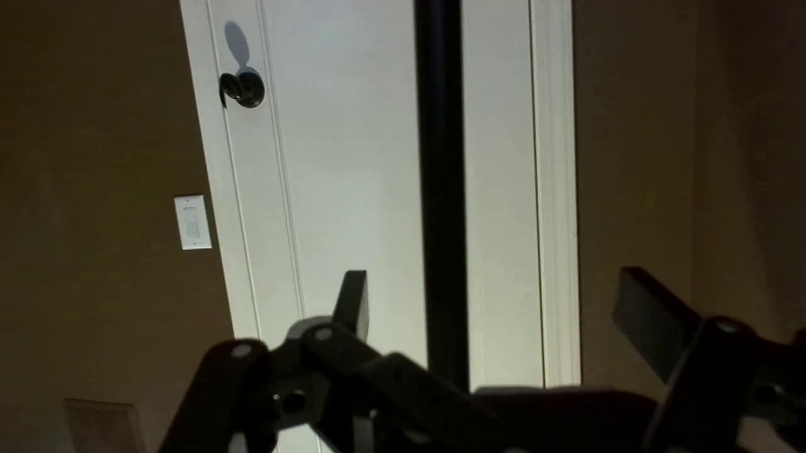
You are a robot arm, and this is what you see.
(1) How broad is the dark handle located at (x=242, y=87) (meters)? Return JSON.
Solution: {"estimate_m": 0.083}
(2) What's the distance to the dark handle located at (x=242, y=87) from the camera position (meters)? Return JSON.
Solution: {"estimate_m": 0.885}
